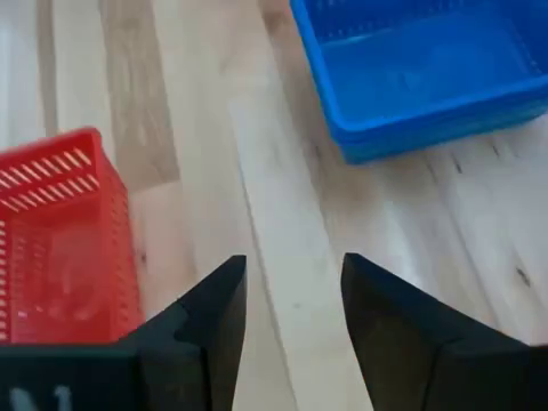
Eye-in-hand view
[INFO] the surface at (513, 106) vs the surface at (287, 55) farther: the surface at (287, 55)
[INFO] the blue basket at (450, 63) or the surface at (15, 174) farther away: the blue basket at (450, 63)
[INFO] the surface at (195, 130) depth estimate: 277 mm
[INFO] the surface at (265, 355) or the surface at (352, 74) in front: the surface at (265, 355)
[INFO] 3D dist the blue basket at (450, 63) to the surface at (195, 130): 190 mm
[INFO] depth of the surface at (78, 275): 249 mm
